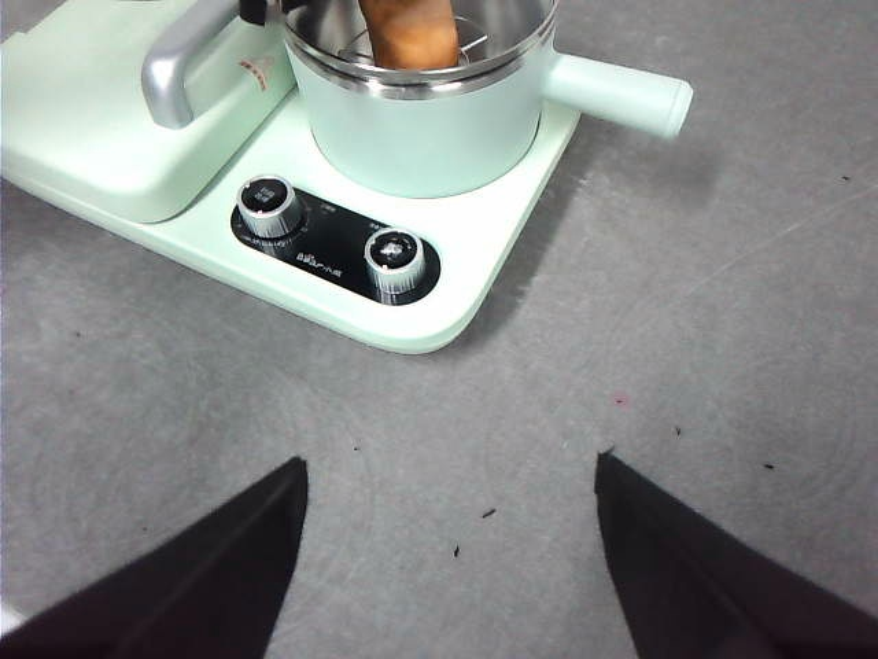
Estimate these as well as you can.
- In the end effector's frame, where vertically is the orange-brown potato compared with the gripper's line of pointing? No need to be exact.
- Up by 10 cm.
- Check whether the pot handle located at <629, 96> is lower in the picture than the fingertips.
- No.
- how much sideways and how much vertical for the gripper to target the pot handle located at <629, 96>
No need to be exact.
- Right by 10 cm, up by 7 cm.
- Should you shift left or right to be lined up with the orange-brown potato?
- Left.
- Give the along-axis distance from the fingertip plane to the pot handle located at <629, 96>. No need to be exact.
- 26 cm.
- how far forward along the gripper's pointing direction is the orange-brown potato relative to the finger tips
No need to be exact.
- 27 cm.
